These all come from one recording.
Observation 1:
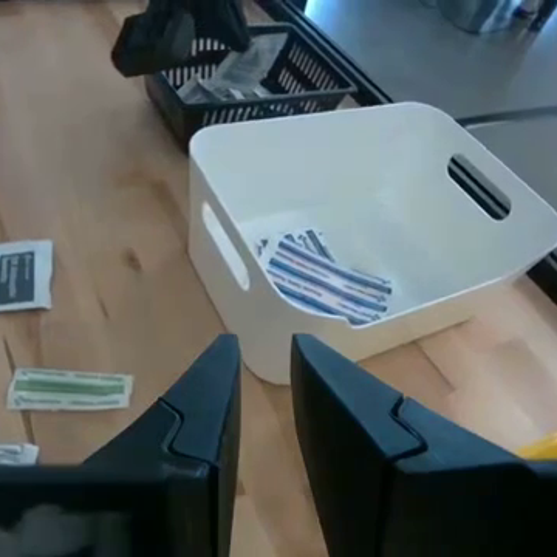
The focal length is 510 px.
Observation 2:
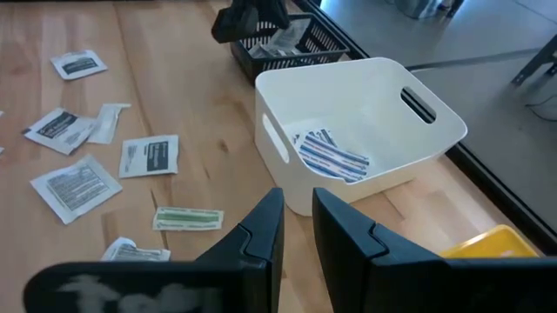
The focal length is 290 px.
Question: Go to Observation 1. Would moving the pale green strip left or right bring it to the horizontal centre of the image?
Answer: right

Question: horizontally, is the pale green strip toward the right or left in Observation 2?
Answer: left

